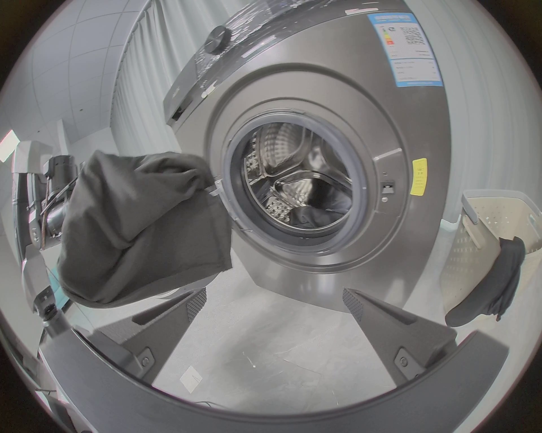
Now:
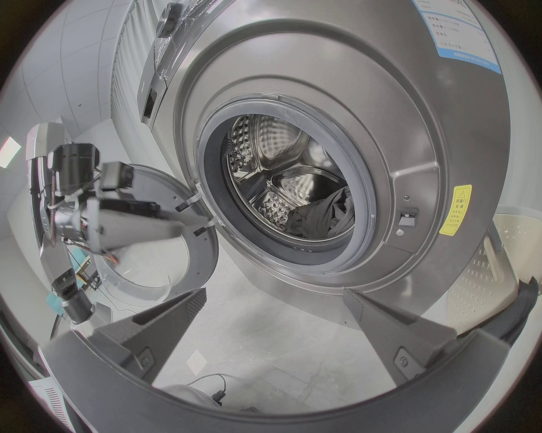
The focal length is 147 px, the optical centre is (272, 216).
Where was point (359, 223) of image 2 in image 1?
[355, 196]
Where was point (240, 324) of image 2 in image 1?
[245, 324]
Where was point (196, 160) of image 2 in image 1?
[221, 158]
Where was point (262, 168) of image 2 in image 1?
[266, 175]
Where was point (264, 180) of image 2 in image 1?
[268, 186]
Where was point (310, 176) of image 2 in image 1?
[308, 180]
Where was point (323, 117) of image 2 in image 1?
[330, 125]
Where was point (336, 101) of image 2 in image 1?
[338, 116]
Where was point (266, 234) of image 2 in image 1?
[275, 227]
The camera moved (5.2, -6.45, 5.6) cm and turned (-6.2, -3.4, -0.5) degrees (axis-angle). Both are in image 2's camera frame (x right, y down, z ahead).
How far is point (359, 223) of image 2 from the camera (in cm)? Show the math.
Same point in image 1: (355, 196)
Lens distortion: too large to triangulate
Estimated depth ≈ 15.6 cm
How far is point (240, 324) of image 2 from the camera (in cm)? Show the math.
Same point in image 1: (245, 324)
Lens distortion: too large to triangulate
Estimated depth ≈ 53.3 cm
